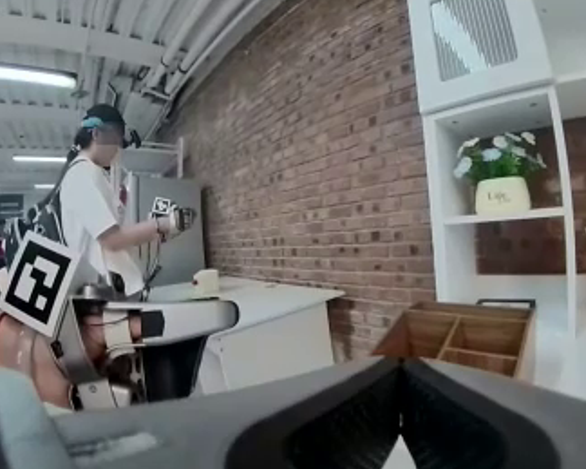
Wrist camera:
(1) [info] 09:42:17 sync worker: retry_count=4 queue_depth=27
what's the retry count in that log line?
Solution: 4
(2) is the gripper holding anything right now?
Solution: nothing that i can see
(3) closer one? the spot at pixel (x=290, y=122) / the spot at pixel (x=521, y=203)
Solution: The spot at pixel (x=521, y=203)
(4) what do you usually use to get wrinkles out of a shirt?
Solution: an iron or a steamer
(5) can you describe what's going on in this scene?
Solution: a person in a white t-shirt with a headset and gloves stands near a white table, in a room with a brick wall and exposed ceiling pipes. a robot arm is in the left foreground, next to a black and white square marker. on the right there's a white shelf with a pot of flowers and a wooden compartment box below it.
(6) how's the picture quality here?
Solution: it's evenly lit but a bit soft and grainy, with wide-angle distortion.
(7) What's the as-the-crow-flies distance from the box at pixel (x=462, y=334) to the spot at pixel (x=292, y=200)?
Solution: Around 122.2 cm
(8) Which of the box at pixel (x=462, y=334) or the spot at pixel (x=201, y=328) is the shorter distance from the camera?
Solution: The spot at pixel (x=201, y=328)
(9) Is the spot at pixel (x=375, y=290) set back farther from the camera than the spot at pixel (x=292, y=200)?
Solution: No
